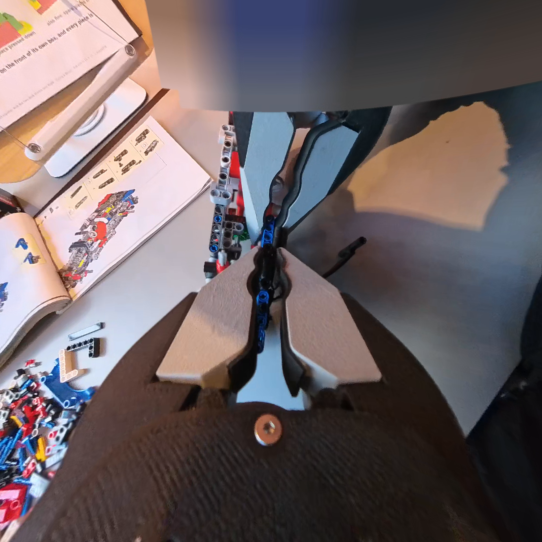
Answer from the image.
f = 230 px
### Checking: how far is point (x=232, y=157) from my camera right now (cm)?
17.7

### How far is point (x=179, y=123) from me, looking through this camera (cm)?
36.6

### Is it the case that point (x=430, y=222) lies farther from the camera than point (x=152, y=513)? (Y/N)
Y

